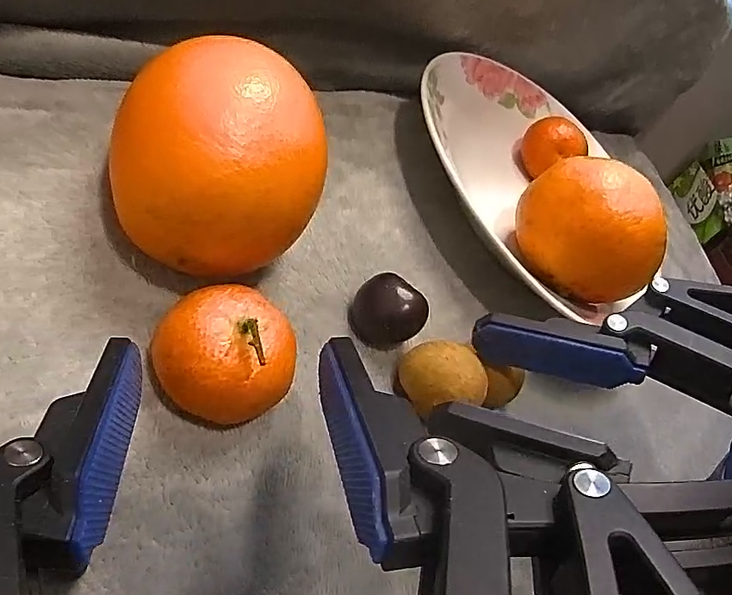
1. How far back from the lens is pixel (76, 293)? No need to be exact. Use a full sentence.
The depth of pixel (76, 293) is 5 inches.
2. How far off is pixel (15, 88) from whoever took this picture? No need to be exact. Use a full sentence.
Pixel (15, 88) lies at roughly 6 inches from the camera.
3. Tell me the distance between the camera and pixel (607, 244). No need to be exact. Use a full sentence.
The distance between the camera and pixel (607, 244) comes out to 8 inches.
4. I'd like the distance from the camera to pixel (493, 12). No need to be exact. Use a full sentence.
Relative to the camera, pixel (493, 12) sits at a depth of 10 inches.
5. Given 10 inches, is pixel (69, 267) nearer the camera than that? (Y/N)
Y
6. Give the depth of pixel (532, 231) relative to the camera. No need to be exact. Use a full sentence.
The distance between the camera and pixel (532, 231) comes out to 9 inches.
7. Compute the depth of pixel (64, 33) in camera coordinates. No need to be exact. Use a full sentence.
The range from the camera to pixel (64, 33) is 6 inches.
